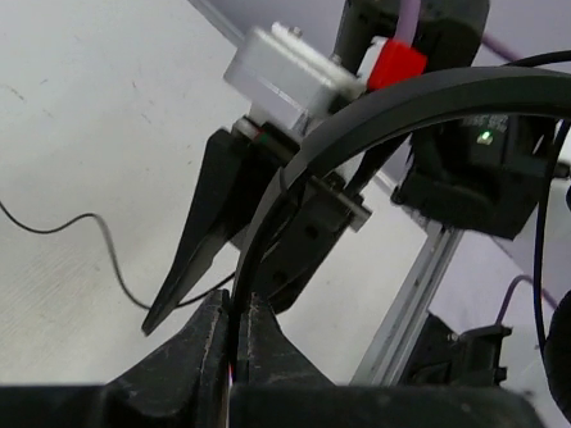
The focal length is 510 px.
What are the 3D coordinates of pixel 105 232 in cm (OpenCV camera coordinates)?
(-17.8, 1.8, 48.9)

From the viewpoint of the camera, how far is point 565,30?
565 mm

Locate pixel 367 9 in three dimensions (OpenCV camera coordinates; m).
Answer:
(0.038, -0.095, 0.244)

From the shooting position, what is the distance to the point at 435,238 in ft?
2.403

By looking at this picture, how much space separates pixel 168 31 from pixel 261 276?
481mm

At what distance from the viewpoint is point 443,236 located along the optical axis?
0.739m

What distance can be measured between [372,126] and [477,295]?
2.209ft

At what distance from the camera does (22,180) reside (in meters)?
0.469

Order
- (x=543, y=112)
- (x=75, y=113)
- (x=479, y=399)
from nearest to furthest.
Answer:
(x=479, y=399), (x=543, y=112), (x=75, y=113)

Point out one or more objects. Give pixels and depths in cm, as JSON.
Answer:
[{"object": "thin headband", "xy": [395, 95], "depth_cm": 11.1}]

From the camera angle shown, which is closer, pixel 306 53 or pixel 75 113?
pixel 306 53

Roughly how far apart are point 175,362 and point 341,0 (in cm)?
64.4

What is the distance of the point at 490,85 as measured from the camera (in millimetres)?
108

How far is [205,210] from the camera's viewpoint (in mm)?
257

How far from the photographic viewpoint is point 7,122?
48.4cm

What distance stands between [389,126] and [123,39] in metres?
0.565

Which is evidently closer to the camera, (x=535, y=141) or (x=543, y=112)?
(x=543, y=112)

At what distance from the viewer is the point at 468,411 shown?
0.033 metres
